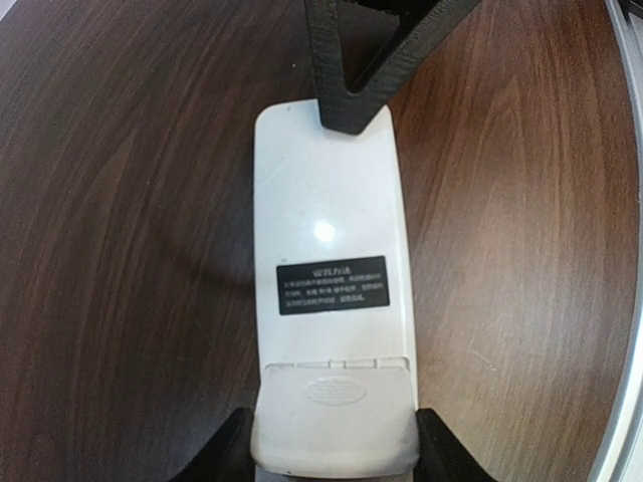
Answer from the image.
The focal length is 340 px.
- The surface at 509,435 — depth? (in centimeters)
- 11.1 centimeters
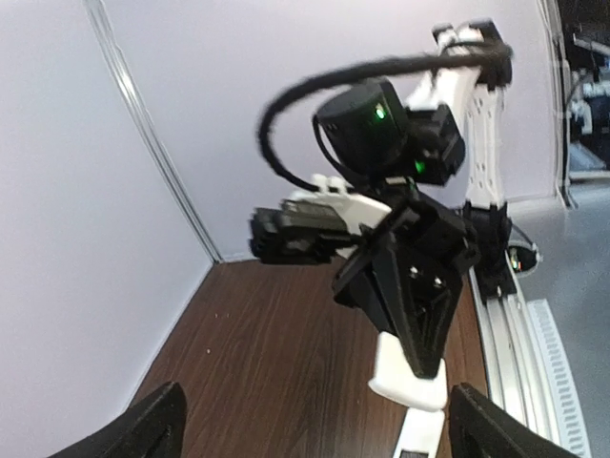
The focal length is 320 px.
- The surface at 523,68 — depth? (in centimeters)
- 52.2 centimeters
